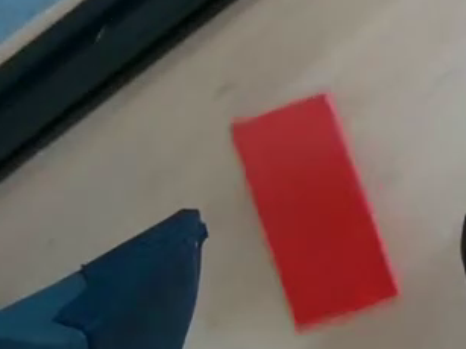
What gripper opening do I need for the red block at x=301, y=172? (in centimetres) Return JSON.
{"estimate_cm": 2.9}
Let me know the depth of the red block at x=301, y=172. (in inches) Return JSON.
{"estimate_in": 5.4}
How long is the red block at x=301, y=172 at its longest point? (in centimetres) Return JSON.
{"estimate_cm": 5.9}
